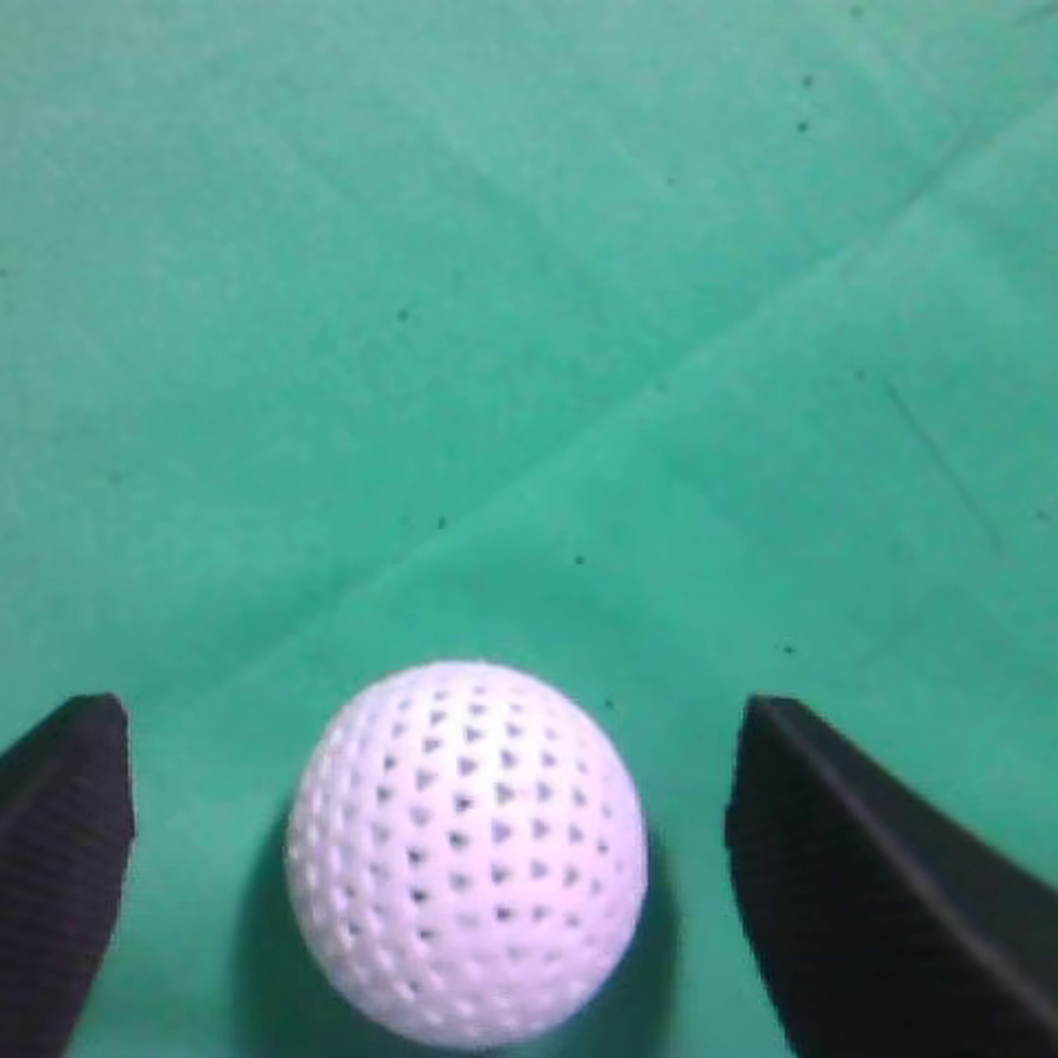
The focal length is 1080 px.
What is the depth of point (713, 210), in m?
0.151
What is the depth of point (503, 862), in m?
0.105
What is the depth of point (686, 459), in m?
0.149
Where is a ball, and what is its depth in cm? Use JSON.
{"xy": [466, 854], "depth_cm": 10.5}
